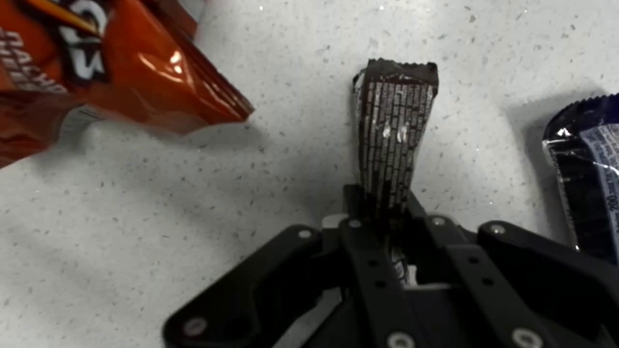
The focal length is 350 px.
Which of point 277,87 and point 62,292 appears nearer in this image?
point 277,87

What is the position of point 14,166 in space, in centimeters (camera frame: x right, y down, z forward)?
(-16.4, -0.2, 19.4)

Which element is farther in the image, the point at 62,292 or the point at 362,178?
the point at 62,292

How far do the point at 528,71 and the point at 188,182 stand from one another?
0.173 meters

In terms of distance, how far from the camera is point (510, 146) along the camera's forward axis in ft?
0.547

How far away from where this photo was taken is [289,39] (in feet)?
0.547

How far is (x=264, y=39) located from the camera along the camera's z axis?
6.61 inches

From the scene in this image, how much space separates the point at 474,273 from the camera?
0.090 m

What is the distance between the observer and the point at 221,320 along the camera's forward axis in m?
0.083

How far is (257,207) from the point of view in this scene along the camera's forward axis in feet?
0.608

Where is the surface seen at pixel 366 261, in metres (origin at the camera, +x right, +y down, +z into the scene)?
(0.015, 0.025, 0.097)

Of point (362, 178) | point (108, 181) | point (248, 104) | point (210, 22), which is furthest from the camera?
point (108, 181)

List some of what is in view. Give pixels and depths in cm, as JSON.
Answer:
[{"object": "dark brown wrapped bar", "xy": [396, 125], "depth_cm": 13.4}]

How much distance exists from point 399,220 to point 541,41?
10.3 cm

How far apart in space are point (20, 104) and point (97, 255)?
0.101m

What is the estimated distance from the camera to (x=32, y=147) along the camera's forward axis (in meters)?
0.153

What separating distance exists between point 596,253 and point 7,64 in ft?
0.769

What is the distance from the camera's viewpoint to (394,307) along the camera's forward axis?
0.256 ft
